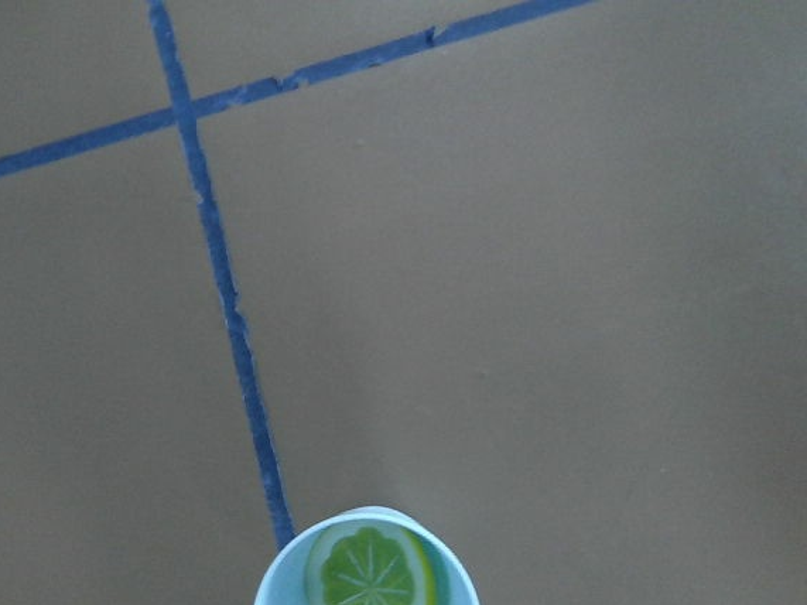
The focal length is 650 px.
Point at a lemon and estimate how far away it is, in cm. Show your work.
Pixel: (369, 573)
Edge pixels: (305, 589), (436, 589)
Span in the image = 436 - 305 = 131 px
Real span: about 5.9 cm
Distance from the camera = focal length * real span / span in the image = 650 * 5.9 / 131 = 29.3 cm
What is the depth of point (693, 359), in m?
0.303
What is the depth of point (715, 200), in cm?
30.9
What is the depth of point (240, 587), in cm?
30.4
